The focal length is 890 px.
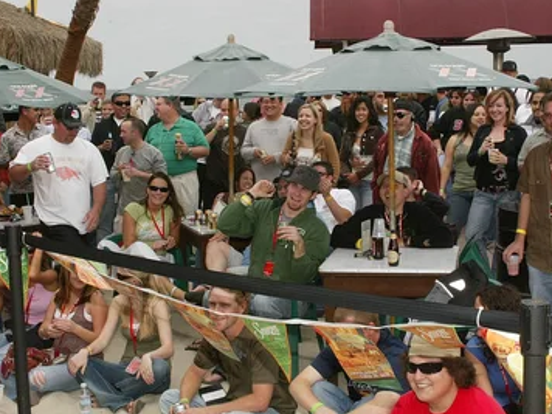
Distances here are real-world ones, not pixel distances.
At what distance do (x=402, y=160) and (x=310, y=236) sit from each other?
234 cm

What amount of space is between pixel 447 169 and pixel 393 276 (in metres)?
2.96

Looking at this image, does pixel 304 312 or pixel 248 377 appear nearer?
pixel 248 377

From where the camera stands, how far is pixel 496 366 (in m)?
4.68

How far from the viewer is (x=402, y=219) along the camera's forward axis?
6473 millimetres

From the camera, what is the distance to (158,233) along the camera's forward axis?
24.3 feet

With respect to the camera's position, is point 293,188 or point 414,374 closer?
point 414,374

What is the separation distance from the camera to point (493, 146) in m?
7.02

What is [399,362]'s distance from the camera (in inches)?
189

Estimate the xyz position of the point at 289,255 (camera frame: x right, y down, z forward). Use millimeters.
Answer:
(91, 332, 6199)

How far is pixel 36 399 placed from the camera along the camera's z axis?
5837 mm

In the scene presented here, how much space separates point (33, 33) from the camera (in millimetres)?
16766

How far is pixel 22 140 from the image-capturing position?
9.51 meters

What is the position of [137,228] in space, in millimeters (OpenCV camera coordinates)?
(-1144, 178, 7394)

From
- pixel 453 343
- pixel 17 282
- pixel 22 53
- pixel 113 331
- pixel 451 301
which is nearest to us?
pixel 453 343

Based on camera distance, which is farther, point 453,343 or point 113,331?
point 113,331

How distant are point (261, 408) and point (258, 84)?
3282 millimetres

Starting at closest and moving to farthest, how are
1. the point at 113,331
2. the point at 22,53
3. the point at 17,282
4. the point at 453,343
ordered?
1. the point at 453,343
2. the point at 17,282
3. the point at 113,331
4. the point at 22,53

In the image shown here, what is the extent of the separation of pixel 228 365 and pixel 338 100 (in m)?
8.84

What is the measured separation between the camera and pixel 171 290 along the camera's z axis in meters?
5.19

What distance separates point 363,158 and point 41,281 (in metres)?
3.61

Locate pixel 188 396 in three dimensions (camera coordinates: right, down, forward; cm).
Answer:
(-50, 108, 516)

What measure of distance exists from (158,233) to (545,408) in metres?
5.33
